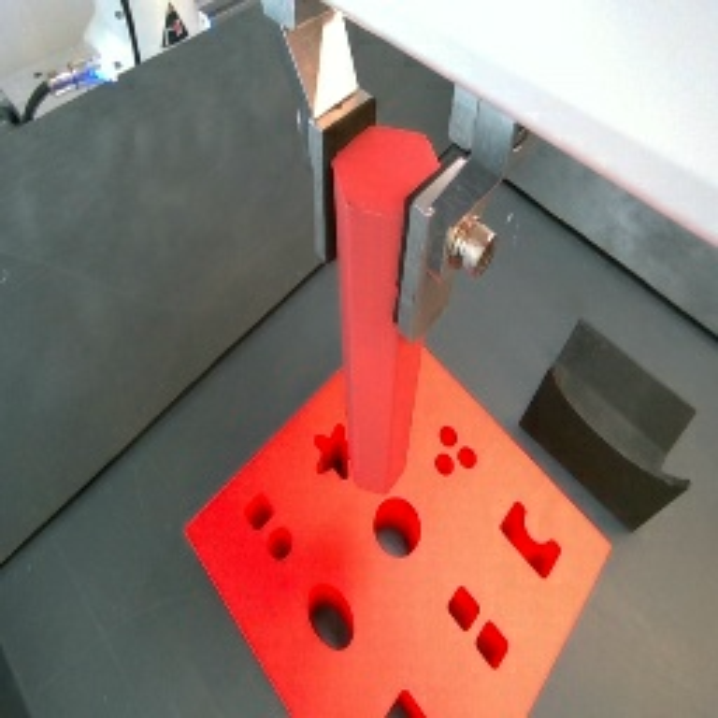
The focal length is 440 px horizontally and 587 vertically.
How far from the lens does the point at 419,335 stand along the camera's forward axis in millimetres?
137

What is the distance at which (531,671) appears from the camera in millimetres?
292

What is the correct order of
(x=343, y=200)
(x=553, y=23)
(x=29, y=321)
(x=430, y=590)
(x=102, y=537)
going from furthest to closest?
(x=102, y=537), (x=29, y=321), (x=430, y=590), (x=343, y=200), (x=553, y=23)

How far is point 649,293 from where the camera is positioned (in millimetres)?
521

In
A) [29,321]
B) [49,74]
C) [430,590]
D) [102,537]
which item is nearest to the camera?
[430,590]

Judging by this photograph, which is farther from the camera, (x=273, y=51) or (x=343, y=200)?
(x=273, y=51)

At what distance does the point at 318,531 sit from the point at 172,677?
0.14 meters

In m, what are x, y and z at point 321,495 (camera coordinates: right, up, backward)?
(-0.023, -0.077, -0.339)

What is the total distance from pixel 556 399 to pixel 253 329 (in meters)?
0.30

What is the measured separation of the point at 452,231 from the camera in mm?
111

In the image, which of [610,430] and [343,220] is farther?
[610,430]

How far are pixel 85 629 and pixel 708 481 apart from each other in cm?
55.7

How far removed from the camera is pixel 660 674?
0.34 m

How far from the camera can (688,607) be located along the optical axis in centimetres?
36.5

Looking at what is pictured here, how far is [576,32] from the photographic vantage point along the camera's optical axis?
0.07 metres

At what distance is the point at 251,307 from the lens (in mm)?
458

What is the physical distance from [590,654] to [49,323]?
47.0cm

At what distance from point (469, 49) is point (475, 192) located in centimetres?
3.7

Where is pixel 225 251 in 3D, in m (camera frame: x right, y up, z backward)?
(-0.124, 0.083, -0.438)

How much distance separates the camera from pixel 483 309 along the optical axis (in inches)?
19.55

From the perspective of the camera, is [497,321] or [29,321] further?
[497,321]

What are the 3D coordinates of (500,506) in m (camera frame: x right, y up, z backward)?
(0.117, -0.084, -0.342)

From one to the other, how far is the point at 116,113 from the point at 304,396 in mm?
245
